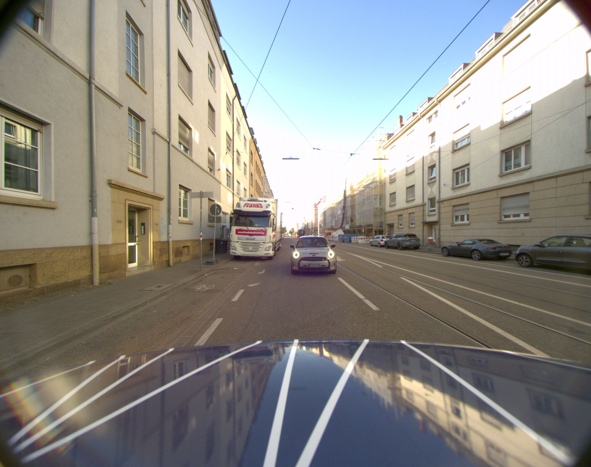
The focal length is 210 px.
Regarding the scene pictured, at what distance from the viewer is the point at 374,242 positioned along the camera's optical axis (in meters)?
26.2

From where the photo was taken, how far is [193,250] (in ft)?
37.6

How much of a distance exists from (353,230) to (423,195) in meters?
24.0

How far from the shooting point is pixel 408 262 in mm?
12070

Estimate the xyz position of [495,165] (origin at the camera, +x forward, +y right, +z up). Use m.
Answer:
(14.71, 14.09, 4.97)

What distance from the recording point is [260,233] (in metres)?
11.5

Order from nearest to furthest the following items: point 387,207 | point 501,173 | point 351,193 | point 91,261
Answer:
point 91,261
point 501,173
point 387,207
point 351,193

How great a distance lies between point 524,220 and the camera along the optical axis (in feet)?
43.1

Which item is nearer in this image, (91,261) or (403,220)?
(91,261)

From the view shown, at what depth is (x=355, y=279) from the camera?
24.2 feet

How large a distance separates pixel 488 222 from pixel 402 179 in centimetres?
1287

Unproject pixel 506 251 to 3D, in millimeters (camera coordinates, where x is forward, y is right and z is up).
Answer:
(11288, 11422, -849)

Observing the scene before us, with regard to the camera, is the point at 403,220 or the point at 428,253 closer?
the point at 428,253

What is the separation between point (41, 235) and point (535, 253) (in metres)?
16.8

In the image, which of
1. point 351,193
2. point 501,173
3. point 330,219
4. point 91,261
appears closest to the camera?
point 91,261

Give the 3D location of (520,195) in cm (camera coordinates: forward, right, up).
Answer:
(1333, 1438, 257)

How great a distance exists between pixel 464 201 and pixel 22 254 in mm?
23732

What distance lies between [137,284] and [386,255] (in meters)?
14.6

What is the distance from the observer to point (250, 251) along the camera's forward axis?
11.5m

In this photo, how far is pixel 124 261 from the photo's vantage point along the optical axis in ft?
21.9

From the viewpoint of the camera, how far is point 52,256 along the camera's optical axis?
15.1 ft

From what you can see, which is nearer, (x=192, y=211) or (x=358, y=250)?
(x=192, y=211)

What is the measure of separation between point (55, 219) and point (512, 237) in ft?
70.7
